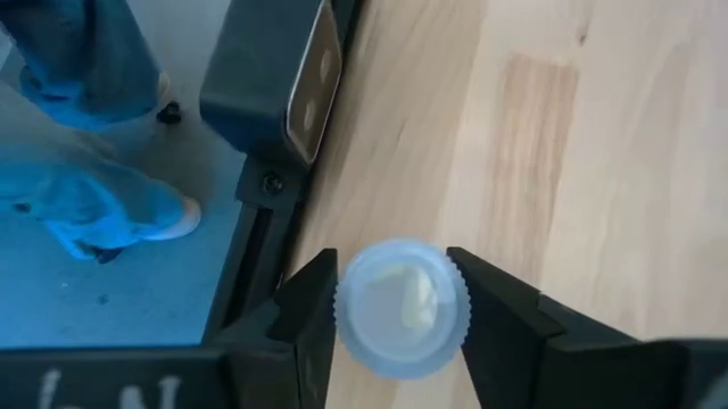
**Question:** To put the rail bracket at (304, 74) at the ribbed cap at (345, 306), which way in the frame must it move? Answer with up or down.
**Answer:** down

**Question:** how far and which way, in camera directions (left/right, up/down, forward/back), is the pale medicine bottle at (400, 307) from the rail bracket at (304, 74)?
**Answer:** right 1.0 inches, then down 2.3 inches, then back 0.9 inches

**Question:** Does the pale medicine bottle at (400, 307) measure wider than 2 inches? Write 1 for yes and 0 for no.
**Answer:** 0

